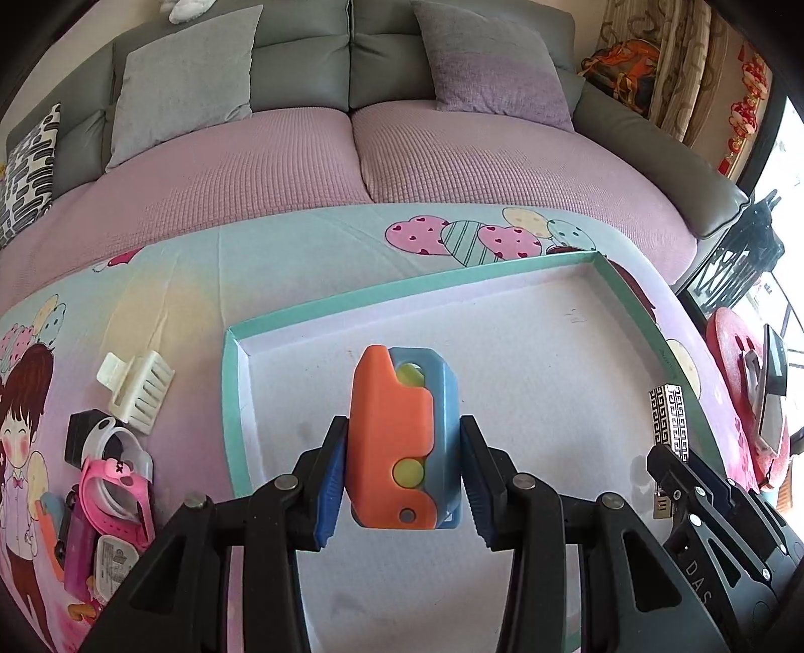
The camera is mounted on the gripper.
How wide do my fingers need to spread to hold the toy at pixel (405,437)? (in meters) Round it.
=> 0.04 m.
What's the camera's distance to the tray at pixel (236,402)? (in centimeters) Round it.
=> 14 cm.
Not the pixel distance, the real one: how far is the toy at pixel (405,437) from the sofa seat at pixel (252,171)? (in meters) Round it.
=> 0.41 m.
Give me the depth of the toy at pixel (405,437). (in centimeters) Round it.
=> 10 cm.
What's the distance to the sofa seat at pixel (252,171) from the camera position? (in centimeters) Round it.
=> 33 cm.
